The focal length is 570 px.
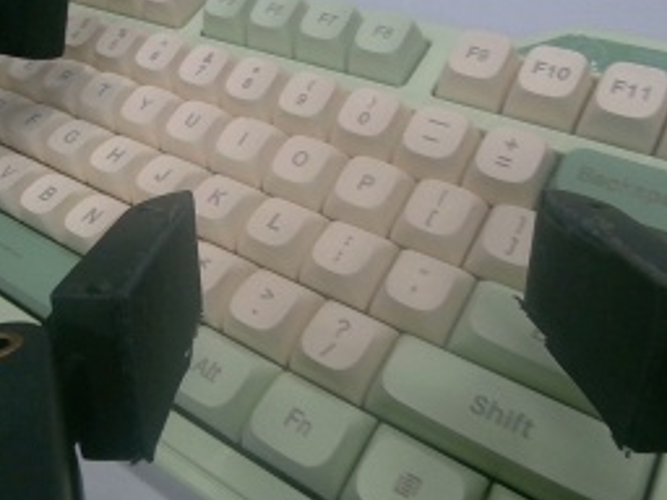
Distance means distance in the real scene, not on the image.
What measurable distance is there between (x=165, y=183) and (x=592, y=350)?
110 mm

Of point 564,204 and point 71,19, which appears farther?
point 71,19

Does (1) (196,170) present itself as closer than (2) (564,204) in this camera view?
No

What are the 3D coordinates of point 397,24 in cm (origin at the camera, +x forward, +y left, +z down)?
(15.8, -1.8, -6.3)

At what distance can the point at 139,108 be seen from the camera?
0.17m

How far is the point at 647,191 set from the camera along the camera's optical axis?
0.12 metres

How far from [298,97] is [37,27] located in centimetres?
7.7

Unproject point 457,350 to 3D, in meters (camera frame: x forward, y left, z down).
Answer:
(0.117, -0.025, 0.020)

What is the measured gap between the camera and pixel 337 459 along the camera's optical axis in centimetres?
10.5

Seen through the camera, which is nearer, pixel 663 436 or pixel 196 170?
pixel 663 436

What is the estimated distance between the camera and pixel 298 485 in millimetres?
110

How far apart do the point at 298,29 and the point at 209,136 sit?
45 millimetres

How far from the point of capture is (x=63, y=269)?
0.14 metres

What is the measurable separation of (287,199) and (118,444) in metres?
0.09

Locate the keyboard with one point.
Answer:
[321, 183]

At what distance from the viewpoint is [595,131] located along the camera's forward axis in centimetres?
13.6

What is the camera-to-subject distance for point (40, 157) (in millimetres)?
169

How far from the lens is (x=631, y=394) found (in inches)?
2.86
